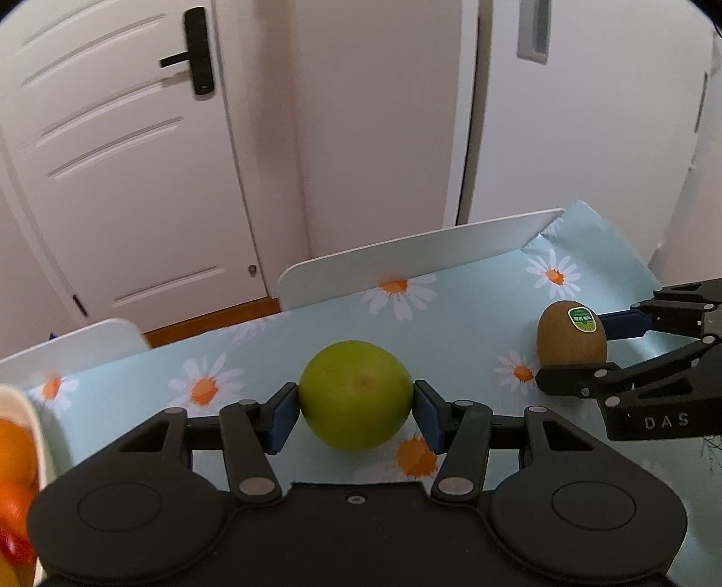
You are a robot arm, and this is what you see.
In a right-to-left scan of the image, is the kiwi met after or before the midpoint?

before

If the round green fruit at pixel (356, 393)'s image x-coordinate (increasing rightward) were mistakenly reported using the kiwi's, would the value be too large or too small?

too large

